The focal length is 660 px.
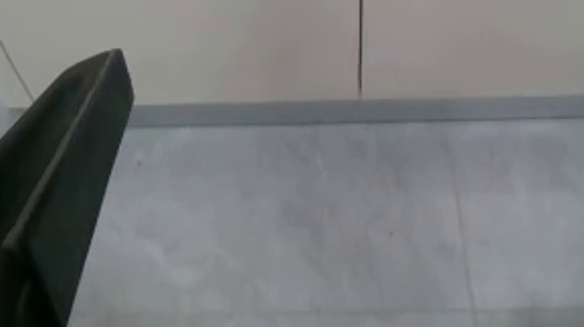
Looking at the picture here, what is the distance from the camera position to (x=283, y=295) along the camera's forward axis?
0.851m

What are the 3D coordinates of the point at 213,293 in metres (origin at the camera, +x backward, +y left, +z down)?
(-0.863, 0.098, 0.163)

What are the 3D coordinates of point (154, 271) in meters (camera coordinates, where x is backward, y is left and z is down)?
(-0.887, 0.177, 0.139)

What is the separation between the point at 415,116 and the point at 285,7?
1.090 ft

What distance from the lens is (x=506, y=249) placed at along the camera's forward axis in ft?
2.793

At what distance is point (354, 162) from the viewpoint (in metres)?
0.964

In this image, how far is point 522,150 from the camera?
94.0 cm

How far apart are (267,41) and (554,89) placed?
386 millimetres

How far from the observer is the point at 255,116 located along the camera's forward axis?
100.4cm

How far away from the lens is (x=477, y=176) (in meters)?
0.923

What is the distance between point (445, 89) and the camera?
2.788 feet

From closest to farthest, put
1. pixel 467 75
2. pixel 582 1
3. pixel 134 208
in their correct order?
pixel 582 1
pixel 467 75
pixel 134 208

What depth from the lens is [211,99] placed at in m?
0.875

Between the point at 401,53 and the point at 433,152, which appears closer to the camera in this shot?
the point at 401,53

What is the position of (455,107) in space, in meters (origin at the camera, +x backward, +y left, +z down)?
(-0.966, -0.246, -0.084)

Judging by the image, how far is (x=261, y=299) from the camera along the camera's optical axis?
2.791 feet

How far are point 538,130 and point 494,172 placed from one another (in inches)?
4.31

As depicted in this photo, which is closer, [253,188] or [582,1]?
[582,1]

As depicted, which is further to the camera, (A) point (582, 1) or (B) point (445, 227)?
(B) point (445, 227)

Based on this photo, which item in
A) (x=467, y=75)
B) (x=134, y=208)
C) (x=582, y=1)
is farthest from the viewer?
(x=134, y=208)

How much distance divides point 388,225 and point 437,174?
0.107m

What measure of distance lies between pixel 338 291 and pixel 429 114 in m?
0.307

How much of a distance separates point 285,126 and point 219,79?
19.7 centimetres
